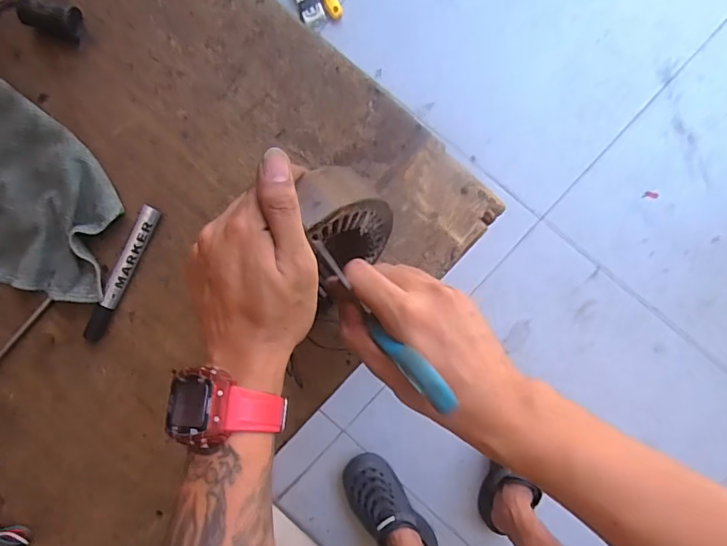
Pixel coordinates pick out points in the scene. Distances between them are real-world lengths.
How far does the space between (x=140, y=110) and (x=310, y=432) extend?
82.0 centimetres

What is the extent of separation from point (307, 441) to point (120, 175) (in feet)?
2.654

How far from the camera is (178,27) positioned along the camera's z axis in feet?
1.416

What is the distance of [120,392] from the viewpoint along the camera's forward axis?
0.429 meters

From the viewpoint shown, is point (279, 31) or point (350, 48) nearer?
point (279, 31)

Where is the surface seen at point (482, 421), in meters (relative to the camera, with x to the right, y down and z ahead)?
(0.069, 0.089, 0.299)

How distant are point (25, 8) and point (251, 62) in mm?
203

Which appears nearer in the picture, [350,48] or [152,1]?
[152,1]

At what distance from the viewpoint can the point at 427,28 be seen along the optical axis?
3.571ft

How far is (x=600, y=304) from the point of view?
106.8cm

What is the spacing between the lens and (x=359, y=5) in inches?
43.08

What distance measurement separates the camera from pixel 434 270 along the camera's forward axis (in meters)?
0.426

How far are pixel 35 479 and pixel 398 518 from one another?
0.716 m

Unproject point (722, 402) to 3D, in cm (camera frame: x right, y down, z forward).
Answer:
(68.7, 25.7, 104.4)

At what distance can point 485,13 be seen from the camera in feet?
3.536

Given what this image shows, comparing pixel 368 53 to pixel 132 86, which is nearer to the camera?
pixel 132 86

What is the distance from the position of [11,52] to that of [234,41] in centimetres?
21.7

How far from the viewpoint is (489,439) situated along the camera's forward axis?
297 mm

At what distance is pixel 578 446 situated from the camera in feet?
0.938

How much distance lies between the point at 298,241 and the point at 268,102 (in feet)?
0.663

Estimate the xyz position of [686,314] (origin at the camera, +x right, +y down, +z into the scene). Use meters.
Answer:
(0.621, 0.087, 1.056)
